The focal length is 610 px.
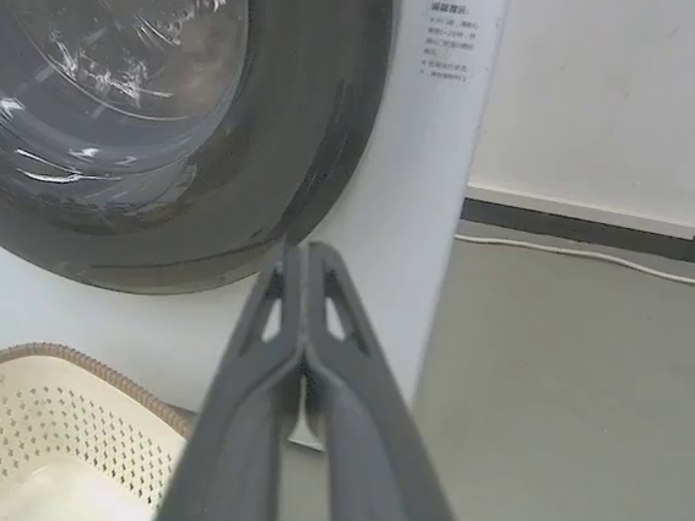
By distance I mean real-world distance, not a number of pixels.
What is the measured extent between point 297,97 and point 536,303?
0.663 meters

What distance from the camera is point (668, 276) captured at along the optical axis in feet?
3.252

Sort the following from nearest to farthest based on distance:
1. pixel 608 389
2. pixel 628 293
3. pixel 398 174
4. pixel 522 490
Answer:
1. pixel 398 174
2. pixel 522 490
3. pixel 608 389
4. pixel 628 293

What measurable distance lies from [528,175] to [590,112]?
136 millimetres

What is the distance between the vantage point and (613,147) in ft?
3.087

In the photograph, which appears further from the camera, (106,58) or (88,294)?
(88,294)

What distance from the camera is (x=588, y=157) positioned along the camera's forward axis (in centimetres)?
95.9

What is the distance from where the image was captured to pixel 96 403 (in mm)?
576

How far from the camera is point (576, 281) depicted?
978 millimetres

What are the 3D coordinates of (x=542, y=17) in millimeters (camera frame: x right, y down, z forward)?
(273, -342, 852)

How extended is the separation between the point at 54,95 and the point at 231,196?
22.3cm

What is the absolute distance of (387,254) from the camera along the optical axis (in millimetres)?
475

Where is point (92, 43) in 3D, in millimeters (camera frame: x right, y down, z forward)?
(-213, -181, 472)

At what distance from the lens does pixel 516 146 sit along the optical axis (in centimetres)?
97.4

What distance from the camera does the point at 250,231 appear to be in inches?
16.98

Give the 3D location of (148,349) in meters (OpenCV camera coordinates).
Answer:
(-0.210, 0.095, 0.622)

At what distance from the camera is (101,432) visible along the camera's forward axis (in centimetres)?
59.3

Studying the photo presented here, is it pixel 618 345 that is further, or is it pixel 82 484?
pixel 618 345

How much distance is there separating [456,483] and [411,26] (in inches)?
19.80

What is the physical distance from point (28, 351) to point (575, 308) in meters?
0.741

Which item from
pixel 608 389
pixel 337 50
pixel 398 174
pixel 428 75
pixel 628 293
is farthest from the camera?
pixel 628 293

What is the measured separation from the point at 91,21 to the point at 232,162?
0.616 feet

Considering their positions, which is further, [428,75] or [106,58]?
[106,58]
